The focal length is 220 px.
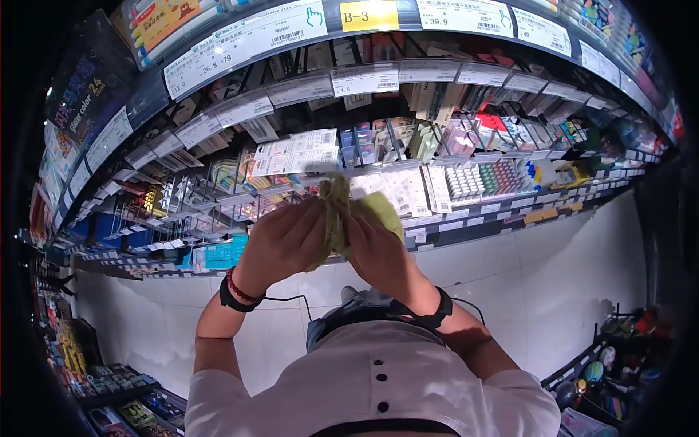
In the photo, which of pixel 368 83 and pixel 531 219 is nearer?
pixel 368 83

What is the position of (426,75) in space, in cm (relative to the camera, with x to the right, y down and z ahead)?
(8.9, -18.0, 22.8)

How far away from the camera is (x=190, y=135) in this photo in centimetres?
24.3

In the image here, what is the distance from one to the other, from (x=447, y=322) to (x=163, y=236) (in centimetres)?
115.5

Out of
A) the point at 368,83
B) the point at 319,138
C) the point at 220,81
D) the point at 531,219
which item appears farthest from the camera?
the point at 531,219

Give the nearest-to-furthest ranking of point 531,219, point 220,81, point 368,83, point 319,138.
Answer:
point 368,83 < point 220,81 < point 319,138 < point 531,219

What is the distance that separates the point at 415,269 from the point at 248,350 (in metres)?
1.41

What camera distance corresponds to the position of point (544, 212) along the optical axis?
118.3 centimetres

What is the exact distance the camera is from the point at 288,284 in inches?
54.69

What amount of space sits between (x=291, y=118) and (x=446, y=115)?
46.9 cm

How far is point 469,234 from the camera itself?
1.23 m

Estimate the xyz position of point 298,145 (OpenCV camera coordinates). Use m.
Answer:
(-0.133, -0.171, 0.489)

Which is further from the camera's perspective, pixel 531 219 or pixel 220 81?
pixel 531 219

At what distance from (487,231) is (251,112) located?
4.482 ft

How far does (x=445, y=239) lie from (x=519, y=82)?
1097 mm

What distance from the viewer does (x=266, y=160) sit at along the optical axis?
0.49 meters

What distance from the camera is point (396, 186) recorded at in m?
0.73

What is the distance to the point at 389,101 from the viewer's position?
0.61 meters

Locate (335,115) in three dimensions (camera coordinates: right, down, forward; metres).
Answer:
(-0.058, -0.288, 0.574)

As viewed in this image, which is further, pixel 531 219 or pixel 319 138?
pixel 531 219

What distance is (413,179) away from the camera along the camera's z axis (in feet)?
2.36

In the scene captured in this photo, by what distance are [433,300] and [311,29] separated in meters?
0.34

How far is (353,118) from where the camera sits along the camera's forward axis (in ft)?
1.79
